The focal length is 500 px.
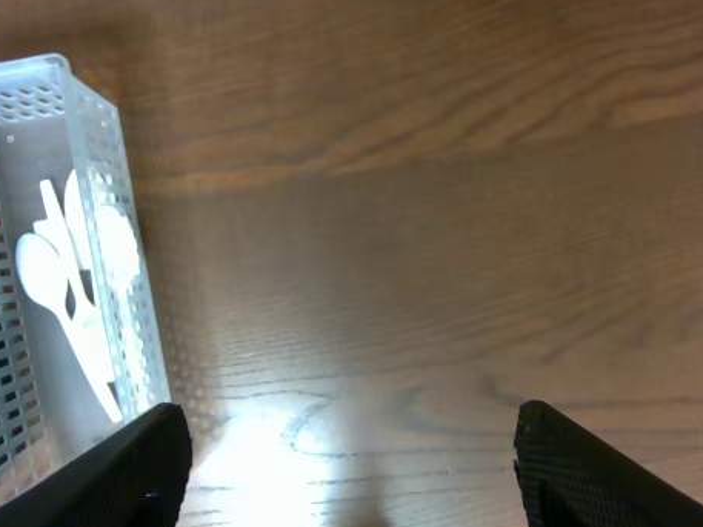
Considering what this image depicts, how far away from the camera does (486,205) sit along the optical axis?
39.7 centimetres

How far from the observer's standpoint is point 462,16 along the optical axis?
0.386 metres

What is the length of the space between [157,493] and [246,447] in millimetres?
354

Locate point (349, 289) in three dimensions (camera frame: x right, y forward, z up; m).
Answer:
(-0.001, 0.402, -0.021)

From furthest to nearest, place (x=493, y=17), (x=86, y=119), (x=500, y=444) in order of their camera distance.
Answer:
(x=500, y=444) → (x=493, y=17) → (x=86, y=119)

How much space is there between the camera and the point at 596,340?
0.405 metres

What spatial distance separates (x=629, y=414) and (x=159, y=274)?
400 millimetres

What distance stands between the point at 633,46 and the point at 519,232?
0.553ft

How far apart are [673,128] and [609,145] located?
0.167 feet

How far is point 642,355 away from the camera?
406 mm

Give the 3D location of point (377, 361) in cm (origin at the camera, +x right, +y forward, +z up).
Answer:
(2.1, 40.7, -8.0)

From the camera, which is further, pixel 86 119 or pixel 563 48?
pixel 563 48

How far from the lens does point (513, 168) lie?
395 mm

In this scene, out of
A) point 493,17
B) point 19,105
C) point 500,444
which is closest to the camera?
point 19,105

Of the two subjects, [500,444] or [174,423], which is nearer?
[174,423]

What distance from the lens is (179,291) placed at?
1.321ft

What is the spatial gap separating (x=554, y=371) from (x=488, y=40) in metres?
0.268

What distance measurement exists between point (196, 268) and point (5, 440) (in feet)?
0.611

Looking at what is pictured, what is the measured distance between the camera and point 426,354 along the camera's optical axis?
40.6 cm

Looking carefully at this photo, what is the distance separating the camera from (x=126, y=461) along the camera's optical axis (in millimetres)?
71

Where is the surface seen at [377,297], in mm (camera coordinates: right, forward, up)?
(21, 403, -27)

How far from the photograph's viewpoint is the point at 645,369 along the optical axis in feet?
1.335
